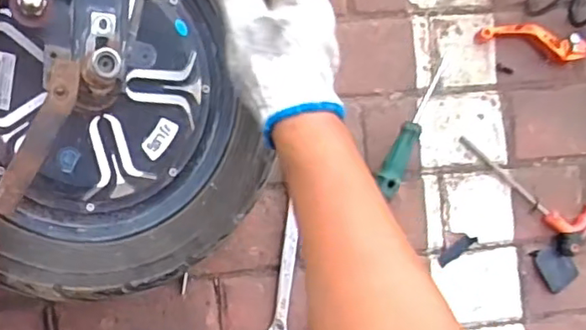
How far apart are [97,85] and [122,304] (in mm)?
312

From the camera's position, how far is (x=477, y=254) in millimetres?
798

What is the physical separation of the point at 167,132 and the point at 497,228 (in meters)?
0.487

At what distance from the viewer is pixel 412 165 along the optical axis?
77.4cm

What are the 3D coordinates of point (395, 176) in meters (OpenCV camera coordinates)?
(0.115, 0.016, 0.730)

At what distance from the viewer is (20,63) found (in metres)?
0.451

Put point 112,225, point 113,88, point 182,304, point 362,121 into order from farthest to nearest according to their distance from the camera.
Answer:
point 362,121
point 182,304
point 112,225
point 113,88

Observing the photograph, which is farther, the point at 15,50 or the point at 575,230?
the point at 575,230

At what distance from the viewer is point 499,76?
840 mm

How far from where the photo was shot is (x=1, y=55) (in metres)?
0.444

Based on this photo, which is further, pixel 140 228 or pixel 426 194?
pixel 426 194

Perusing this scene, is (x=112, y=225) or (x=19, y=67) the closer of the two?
(x=19, y=67)

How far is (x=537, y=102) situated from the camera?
33.83 inches

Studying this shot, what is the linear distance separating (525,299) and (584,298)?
0.087 m

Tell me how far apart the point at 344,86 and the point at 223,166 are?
0.854 ft

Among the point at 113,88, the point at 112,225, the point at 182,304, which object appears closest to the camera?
the point at 113,88

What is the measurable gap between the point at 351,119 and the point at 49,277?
0.428 m

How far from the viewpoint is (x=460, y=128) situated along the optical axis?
2.652 feet

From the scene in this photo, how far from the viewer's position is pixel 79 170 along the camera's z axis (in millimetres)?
469

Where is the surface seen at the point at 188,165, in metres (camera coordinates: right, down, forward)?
(-0.099, 0.000, 0.543)

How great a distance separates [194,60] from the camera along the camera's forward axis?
0.524 meters

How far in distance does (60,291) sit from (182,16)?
269 millimetres

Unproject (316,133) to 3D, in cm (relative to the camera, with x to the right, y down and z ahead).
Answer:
(1.3, -2.0, 40.3)
